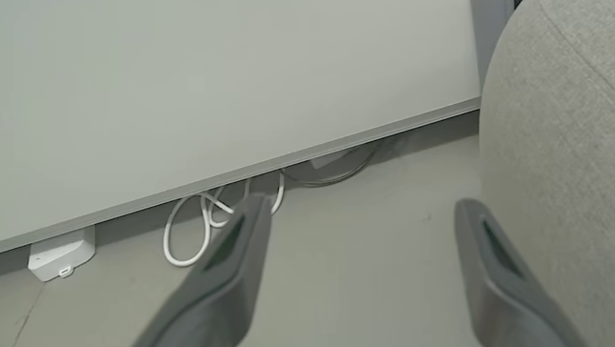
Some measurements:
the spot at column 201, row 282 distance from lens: 8.3 centimeters
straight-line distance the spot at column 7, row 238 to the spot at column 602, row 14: 81.7 centimeters
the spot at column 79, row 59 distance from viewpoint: 57.5 centimeters
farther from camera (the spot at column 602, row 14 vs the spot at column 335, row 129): the spot at column 335, row 129
